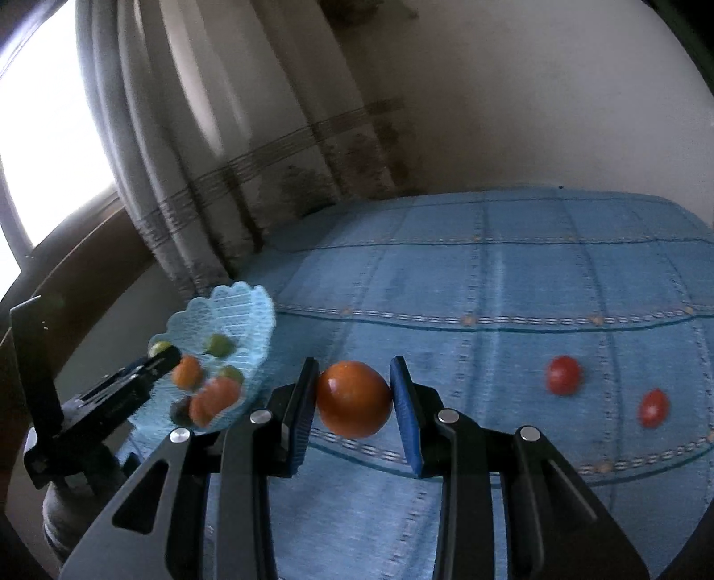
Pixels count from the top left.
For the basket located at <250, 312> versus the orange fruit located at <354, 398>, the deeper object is the basket.
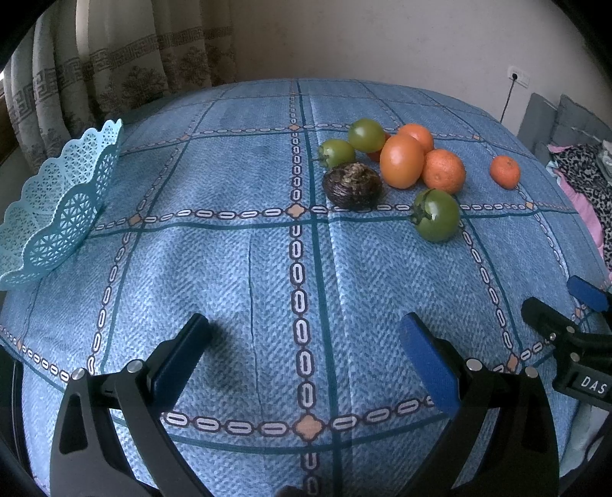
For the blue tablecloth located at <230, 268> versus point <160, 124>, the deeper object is point <160, 124>.
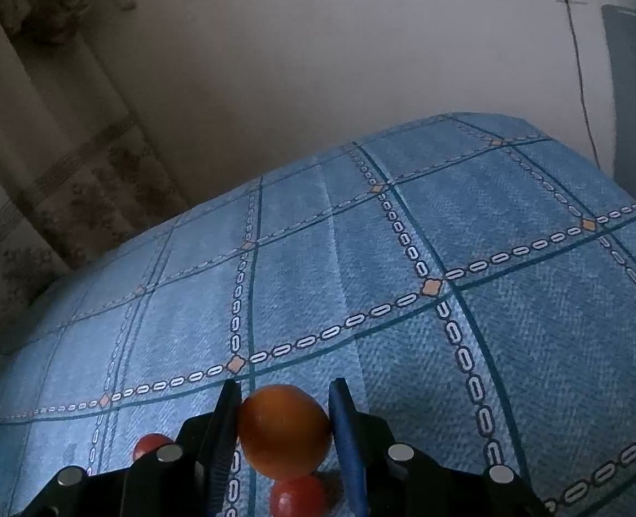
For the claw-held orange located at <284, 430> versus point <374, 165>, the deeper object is point <374, 165>.
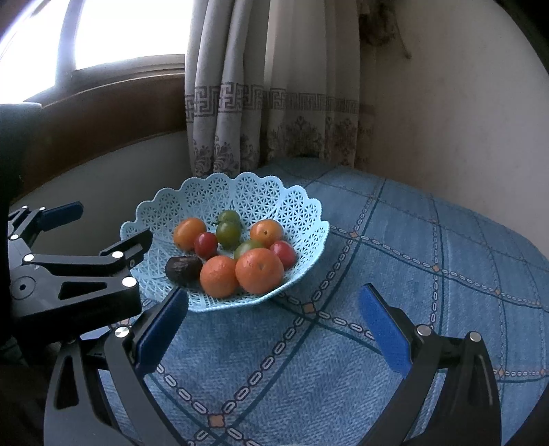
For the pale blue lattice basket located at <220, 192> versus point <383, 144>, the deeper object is point <383, 144>.
